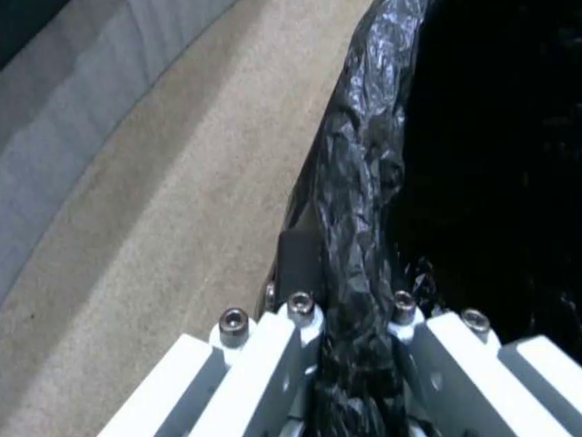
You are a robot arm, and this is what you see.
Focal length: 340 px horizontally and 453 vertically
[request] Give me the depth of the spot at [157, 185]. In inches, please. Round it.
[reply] 19 in
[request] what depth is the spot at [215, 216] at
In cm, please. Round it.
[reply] 47 cm
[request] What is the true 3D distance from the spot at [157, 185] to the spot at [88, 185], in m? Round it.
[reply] 0.10 m
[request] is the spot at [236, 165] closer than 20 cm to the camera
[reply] No
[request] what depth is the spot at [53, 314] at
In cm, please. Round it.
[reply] 41 cm
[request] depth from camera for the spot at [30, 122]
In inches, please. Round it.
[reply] 15 in
